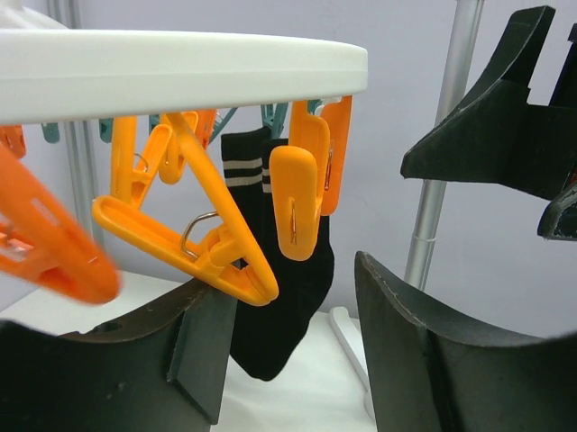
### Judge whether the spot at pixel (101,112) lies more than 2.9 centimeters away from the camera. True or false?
true

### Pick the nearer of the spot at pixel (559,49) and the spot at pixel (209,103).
the spot at pixel (209,103)

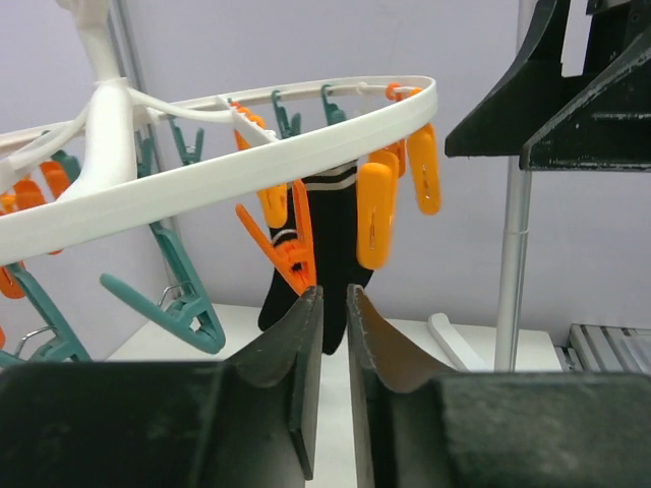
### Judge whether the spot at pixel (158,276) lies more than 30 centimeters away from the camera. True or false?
true

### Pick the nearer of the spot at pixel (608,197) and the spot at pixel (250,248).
the spot at pixel (608,197)

